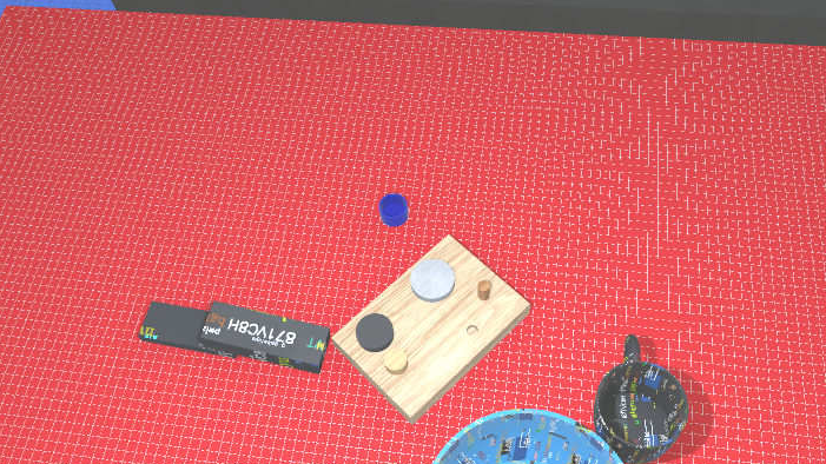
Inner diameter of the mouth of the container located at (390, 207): 28 millimeters
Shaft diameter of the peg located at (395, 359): 22 millimeters
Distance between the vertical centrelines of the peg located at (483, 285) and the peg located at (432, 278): 54 millimeters
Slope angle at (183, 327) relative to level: 0 degrees
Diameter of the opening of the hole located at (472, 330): 12 millimeters
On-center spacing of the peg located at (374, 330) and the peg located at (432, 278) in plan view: 80 millimeters
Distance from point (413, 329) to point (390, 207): 158 millimeters
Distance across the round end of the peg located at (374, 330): 37 millimeters
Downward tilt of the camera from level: 60 degrees
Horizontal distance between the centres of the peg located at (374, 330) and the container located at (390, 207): 153 millimeters
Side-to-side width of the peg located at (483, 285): 12 millimeters
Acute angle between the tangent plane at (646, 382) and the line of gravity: 5 degrees
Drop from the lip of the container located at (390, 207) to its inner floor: 17 millimeters
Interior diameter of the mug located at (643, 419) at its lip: 75 millimeters
